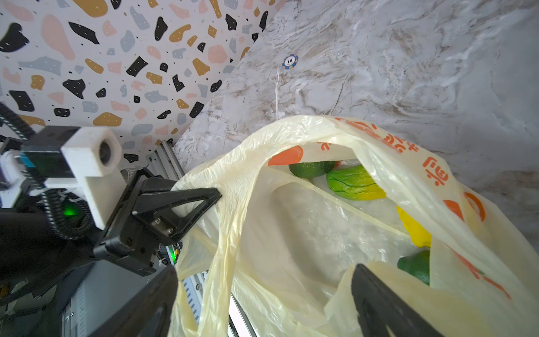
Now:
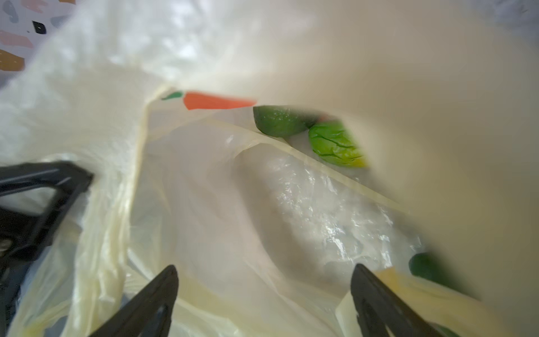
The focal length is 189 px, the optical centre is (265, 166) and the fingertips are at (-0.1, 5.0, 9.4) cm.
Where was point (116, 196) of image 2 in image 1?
[239, 204]
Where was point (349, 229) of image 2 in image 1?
[357, 244]
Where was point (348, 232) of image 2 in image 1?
[357, 247]
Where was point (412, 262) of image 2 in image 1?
[398, 263]
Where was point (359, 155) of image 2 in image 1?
[360, 191]
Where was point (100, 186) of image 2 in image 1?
[226, 200]
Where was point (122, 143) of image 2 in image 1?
[242, 179]
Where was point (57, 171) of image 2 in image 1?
[212, 192]
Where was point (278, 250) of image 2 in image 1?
[303, 260]
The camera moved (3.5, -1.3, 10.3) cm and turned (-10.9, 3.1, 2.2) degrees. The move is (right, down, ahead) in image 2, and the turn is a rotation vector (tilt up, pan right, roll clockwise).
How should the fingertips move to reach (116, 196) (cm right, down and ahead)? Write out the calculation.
Same point in image 1: (239, 204)
Lens distortion: small
Without the rotation = (239, 204) rotated by (10.9, -3.1, -2.2) degrees = (230, 169)
Parallax in x = 230 - 116 = 114 px
Pixels from centre = 230 - 265 = -35 px
Depth = (focal length * move right - pixels from centre * move ahead) / parallax = (189 * 3.5 - (-35) * 10.3) / 114 = (661.5 - (-360.5)) / 114 = 1022 / 114 = 9.0 cm
Right of the camera = (x - centre x) * depth / focal length = (116 - 265) * 9.0 / 189 = -7.1 cm
Down from the camera = (y - centre y) * depth / focal length = (196 - 166) * 9.0 / 189 = 1.4 cm
Offset = (right, down, depth) - fingertips = (-7.1, 1.4, 9.0) - (-0.1, 5.0, 9.4) = (-7.0, -3.6, -0.4) cm
If I closed now, would that point be between the fingertips? no
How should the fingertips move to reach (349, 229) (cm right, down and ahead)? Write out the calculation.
Same point in image 1: (357, 244)
Lens distortion: small
Without the rotation = (357, 244) rotated by (10.9, -3.1, -2.2) degrees = (342, 200)
Parallax in y = 200 - 229 = -29 px
Pixels from centre = 200 - 166 = 34 px
Depth = (focal length * move down - pixels from centre * move ahead) / parallax = (189 * (-1.3) - 34 * 10.3) / (-29) = (-245.7 - 350.2) / (-29) = -595.9 / (-29) = 20.5 cm
Right of the camera ~ 9.1 cm
Down from the camera ~ 6.4 cm
Offset = (right, down, depth) - fingertips = (9.1, 6.4, 20.5) - (-0.1, 5.0, 9.4) = (9.2, 1.4, 11.1) cm
If I closed now, would that point be between the fingertips? no
